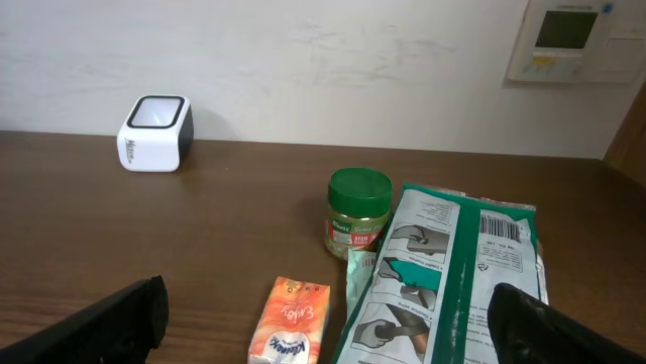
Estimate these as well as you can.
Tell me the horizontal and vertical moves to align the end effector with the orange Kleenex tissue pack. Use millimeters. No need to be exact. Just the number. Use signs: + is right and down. [-25, 136]
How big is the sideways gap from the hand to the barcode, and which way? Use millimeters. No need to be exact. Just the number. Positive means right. 169
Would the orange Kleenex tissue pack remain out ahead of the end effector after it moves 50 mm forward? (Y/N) Y.
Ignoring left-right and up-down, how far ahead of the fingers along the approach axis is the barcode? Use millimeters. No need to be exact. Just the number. 199
